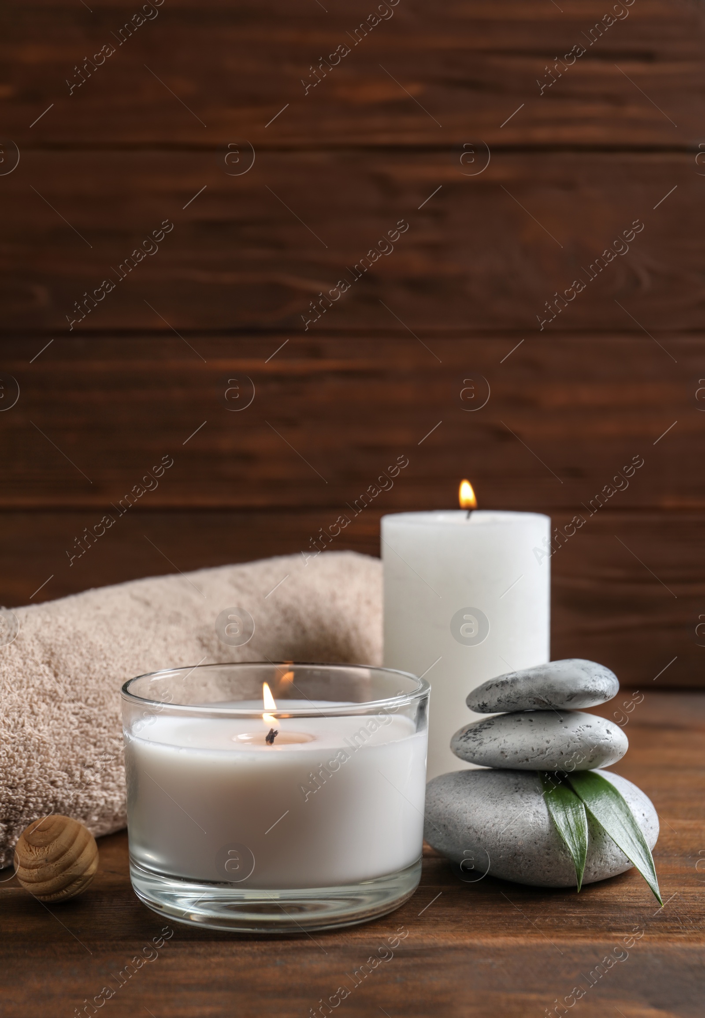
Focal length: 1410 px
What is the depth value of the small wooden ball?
48.0 cm
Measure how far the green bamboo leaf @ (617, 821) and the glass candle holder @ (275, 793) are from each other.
12.7 cm
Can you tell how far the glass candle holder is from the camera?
46.1 cm
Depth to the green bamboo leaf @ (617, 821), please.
50.0 cm
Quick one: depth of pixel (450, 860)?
52.5 cm
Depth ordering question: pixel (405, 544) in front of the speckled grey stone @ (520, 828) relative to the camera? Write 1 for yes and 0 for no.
0
